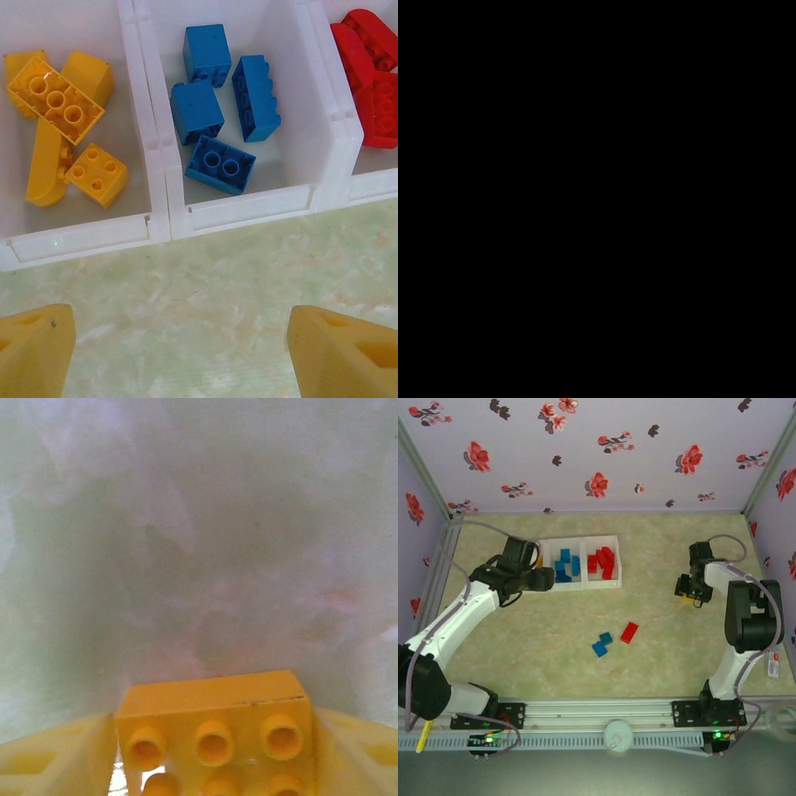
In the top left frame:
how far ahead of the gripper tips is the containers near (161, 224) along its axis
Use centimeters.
About 11.8 cm.
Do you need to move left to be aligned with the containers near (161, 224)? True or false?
True.
